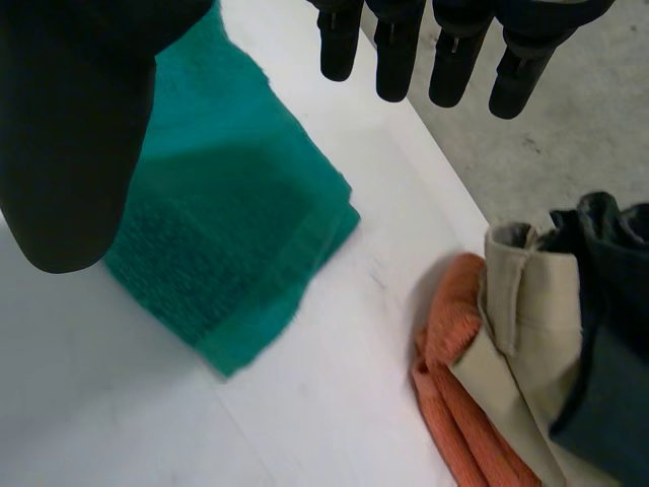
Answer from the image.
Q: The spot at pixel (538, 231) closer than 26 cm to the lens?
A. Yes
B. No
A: B
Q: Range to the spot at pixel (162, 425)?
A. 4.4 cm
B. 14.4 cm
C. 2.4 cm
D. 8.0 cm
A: B
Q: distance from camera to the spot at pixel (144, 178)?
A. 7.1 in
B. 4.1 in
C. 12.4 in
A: A
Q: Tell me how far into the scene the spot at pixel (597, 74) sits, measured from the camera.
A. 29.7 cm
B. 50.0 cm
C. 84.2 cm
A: B
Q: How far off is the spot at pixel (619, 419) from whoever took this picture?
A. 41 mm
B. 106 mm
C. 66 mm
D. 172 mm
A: D
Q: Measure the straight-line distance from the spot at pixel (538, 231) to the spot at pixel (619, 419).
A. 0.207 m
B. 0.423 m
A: A
